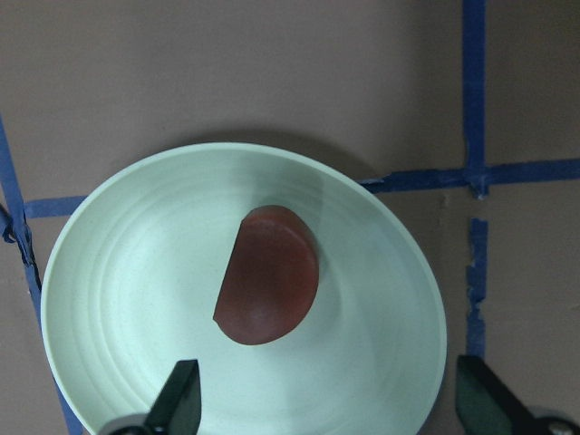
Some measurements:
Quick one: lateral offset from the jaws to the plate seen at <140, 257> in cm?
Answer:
left: 9.3
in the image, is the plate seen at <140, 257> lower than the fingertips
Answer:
no
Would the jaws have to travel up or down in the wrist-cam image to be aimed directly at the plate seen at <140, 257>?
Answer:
up
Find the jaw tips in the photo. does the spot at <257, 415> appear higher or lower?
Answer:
lower
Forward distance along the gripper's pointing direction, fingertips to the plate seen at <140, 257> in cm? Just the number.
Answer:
6.3
